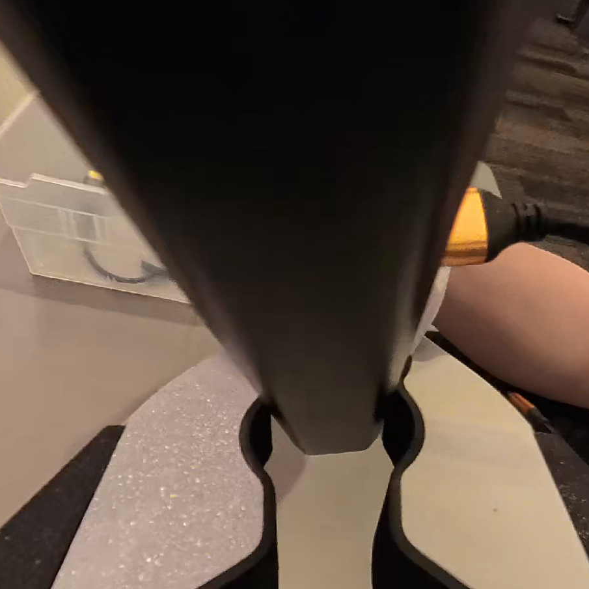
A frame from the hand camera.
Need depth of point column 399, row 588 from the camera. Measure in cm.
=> Approx. 6.5 cm
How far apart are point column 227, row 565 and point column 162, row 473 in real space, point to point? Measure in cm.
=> Approx. 2.2 cm
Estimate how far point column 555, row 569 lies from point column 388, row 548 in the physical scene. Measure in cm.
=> Approx. 2.3 cm
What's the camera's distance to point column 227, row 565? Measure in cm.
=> Approx. 6.5 cm
